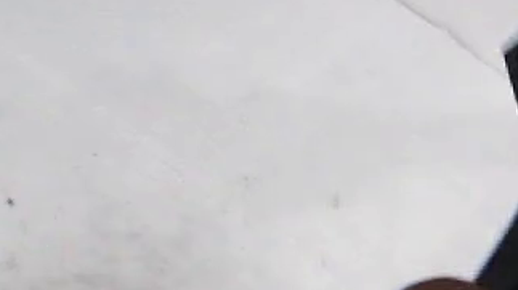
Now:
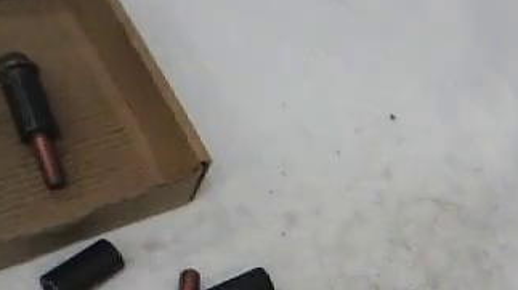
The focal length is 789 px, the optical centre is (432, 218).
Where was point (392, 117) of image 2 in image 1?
[9, 202]
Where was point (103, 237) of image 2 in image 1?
out of view
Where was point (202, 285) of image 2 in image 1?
out of view
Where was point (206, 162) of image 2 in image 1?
out of view
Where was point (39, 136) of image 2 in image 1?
out of view
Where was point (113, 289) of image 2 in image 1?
out of view
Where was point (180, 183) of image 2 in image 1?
out of view
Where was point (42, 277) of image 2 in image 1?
out of view
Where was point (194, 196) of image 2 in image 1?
out of view
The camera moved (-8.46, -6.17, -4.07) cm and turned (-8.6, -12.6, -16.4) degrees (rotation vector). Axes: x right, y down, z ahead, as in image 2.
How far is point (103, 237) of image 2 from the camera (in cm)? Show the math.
Match in image 1: out of view, so can't triangulate
Estimated depth ≈ 39.2 cm
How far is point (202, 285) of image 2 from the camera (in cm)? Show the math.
Match in image 1: out of view, so can't triangulate
Estimated depth ≈ 40.3 cm
